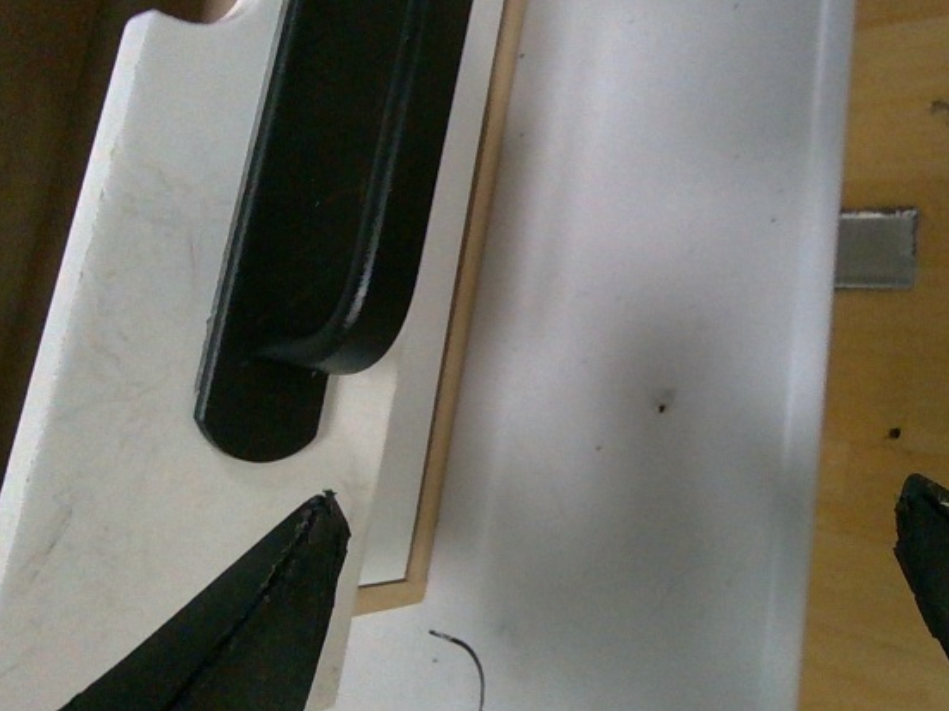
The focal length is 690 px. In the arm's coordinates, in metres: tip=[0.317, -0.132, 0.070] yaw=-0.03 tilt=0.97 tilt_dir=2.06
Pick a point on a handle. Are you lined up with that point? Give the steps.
Handle: pixel (328, 233)
Spot straight below the gripper: (826, 513)
Offset right in the image: about -0.060 m
Offset up in the image: about 0.052 m
Image right, in the arm's axes = (cos(yaw), sin(yaw)) = (cos(-0.03), sin(-0.03)) = (1.000, -0.030)
Image up, in the arm's axes = (-sin(yaw), cos(yaw)) = (0.030, 1.000)
Move = offset right * image right + offset up * image up = -0.060 * (1.000, -0.030) + 0.052 * (0.030, 1.000) = (-0.058, 0.054) m
New position = tip + move = (0.317, -0.132) + (-0.058, 0.054) = (0.259, -0.078) m
Length of the move = sqrt((-0.058)^2 + 0.054^2) = 0.079 m
Lined up (within 0.02 m)? 0.079 >= 0.02, so no
